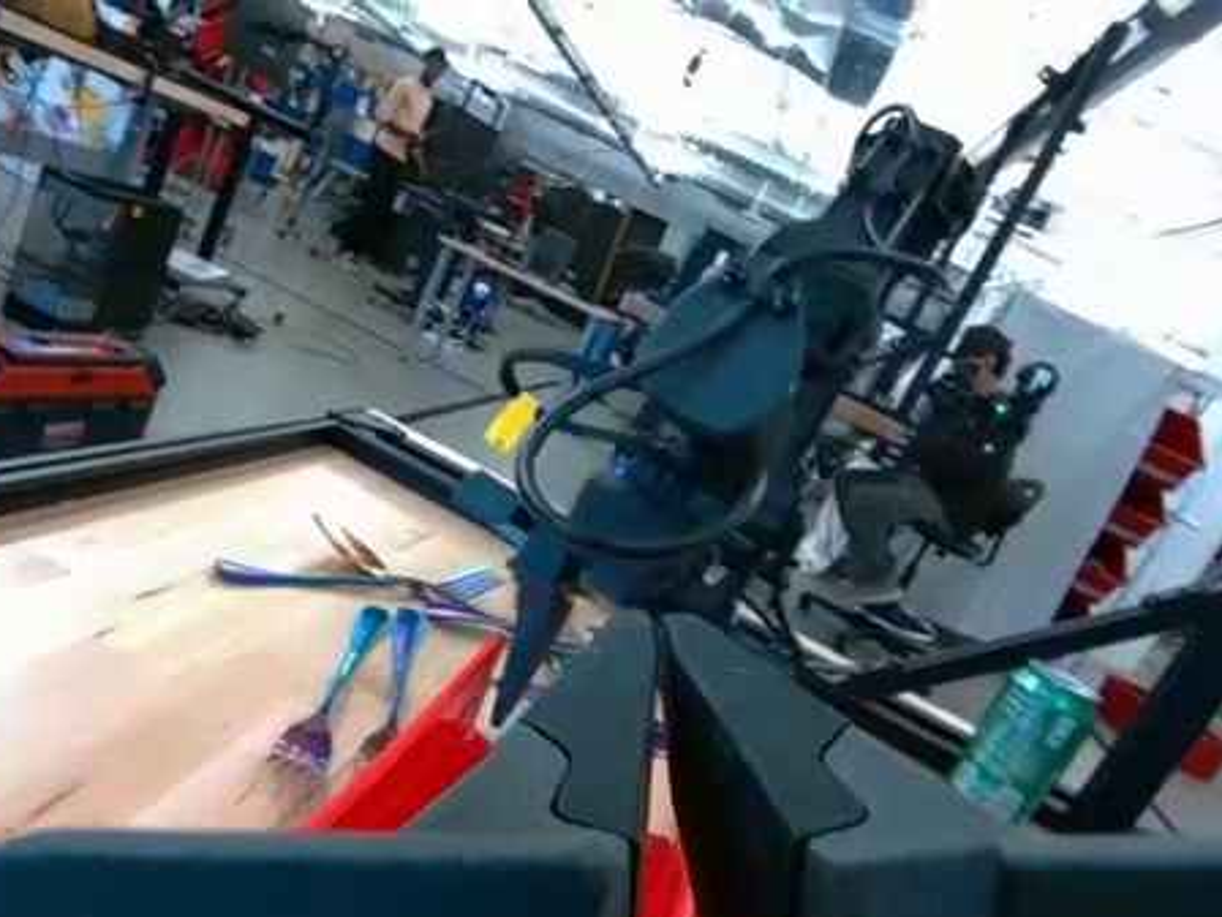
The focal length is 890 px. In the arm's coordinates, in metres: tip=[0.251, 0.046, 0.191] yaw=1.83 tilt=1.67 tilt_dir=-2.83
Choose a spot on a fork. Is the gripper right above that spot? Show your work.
Fork: at (303, 749)
Where the gripper would land: below the picture
Error right in the picture ~ -0.056 m
Error up in the picture ~ 0.265 m
Picture right, in the arm's axes = (cos(yaw), sin(yaw)) = (cos(1.83), sin(1.83)) = (-0.256, 0.967)
Picture up, in the arm's axes = (-sin(yaw), cos(yaw)) = (-0.967, -0.256)
Move = error right * picture right + error up * picture up = -0.056 * (-0.256, 0.967) + 0.265 * (-0.967, -0.256) = (-0.242, -0.122) m
New position = tip + move = (0.251, 0.046) + (-0.242, -0.122) = (0.009, -0.076) m
Length of the move = sqrt((-0.242)**2 + (-0.122)**2) = 0.271 m
Lined up (within 0.02 m)? 0.271 >= 0.02, so no
